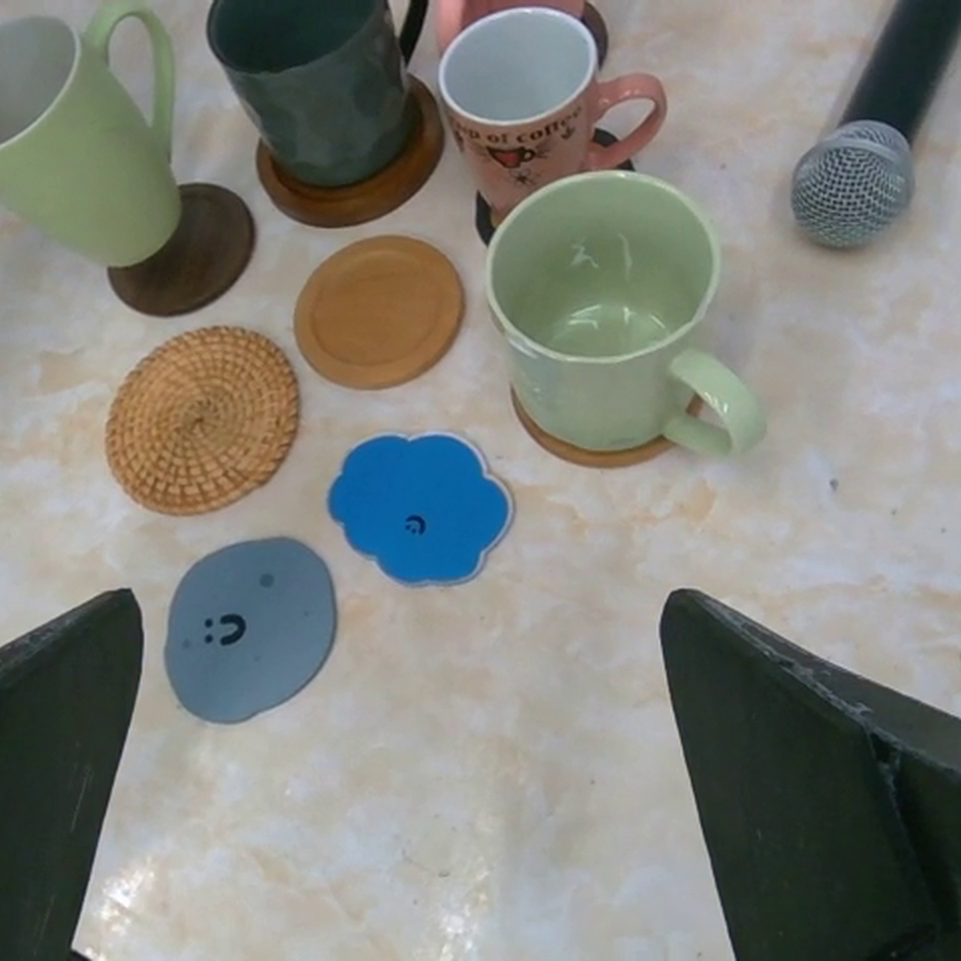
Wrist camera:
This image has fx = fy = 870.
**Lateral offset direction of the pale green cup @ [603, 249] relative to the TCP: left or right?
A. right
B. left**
A

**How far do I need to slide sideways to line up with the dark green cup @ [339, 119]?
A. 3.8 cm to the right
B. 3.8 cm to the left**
B

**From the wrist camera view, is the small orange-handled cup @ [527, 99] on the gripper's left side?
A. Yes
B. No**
B

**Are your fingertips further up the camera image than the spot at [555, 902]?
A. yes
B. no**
A

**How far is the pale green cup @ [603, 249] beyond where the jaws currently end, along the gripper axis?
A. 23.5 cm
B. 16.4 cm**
A

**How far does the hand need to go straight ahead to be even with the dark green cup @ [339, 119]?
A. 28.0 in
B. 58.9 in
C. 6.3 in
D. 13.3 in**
D

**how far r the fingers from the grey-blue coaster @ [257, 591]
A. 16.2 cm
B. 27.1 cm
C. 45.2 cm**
B

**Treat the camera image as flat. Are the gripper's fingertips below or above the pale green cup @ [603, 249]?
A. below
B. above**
A

